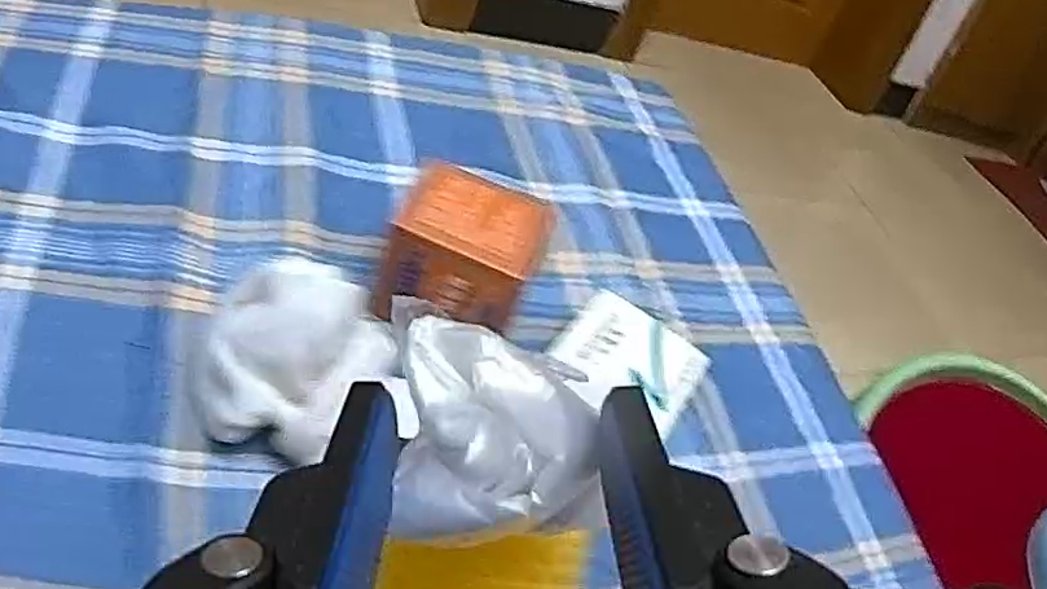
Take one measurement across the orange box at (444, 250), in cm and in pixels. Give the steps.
Physical size ≈ 4.9 cm
Edge pixels: (386, 231), (529, 279)
Size in the image = √((529 - 386)² + (279 - 231)²) = 151 px
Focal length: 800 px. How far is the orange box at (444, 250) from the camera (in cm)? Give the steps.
Distance from the camera = focal length × physical size / size in the image = 800 × 4.9 / 151 = 26.0 cm
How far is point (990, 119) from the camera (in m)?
2.48
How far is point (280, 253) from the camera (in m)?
0.29
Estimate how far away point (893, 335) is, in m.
1.40
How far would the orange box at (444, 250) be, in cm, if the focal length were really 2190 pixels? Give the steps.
Distance from the camera = focal length × physical size / size in the image = 2190 × 4.9 / 151 = 71.1 cm
